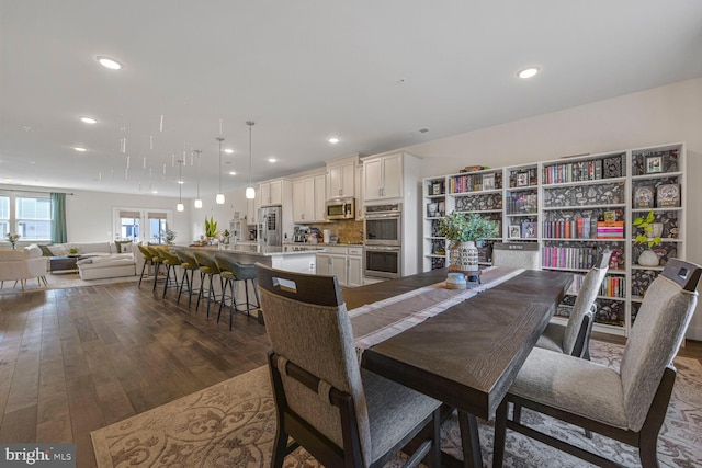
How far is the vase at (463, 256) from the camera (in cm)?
182.9
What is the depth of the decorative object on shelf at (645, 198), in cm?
287.7
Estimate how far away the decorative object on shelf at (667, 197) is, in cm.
274.8
